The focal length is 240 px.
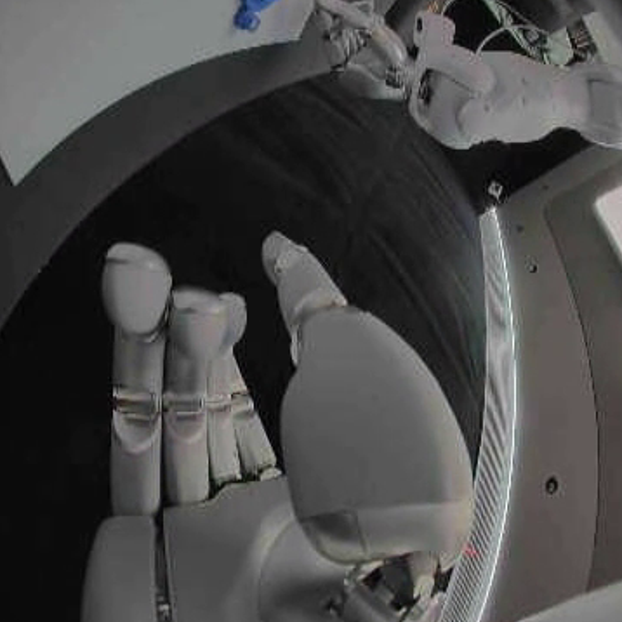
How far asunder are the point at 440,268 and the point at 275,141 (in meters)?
0.976

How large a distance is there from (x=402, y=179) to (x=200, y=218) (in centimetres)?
114.8

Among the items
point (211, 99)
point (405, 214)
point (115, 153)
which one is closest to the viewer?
point (115, 153)

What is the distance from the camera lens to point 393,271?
0.938 meters

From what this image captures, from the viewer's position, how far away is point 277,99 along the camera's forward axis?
35.20 inches

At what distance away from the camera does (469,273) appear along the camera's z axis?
1.466 meters

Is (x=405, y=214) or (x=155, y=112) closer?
(x=155, y=112)

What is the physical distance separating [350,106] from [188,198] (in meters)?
1.149

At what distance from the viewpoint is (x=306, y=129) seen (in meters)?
0.928

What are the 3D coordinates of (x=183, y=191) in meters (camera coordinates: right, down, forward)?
(-0.344, -0.275, 0.561)

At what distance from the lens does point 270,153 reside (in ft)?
2.530

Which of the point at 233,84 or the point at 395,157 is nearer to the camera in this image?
the point at 233,84

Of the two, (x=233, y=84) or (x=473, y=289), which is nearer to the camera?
(x=233, y=84)

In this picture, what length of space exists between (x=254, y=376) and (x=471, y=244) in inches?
77.05

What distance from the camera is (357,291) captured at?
793mm

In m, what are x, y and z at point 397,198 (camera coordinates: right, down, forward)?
(0.452, -0.469, 1.145)

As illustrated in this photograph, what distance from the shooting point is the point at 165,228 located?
50.6cm

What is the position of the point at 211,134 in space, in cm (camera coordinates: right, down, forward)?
(-31.6, -48.3, 66.1)

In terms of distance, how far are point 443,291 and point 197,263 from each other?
1.158 meters

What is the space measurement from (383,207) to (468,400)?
2.867ft

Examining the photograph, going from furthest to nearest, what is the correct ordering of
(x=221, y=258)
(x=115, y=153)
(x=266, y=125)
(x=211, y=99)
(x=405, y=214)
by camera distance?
(x=405, y=214) → (x=266, y=125) → (x=221, y=258) → (x=211, y=99) → (x=115, y=153)

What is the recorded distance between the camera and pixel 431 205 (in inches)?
54.69

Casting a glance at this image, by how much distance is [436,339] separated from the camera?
98.4 centimetres
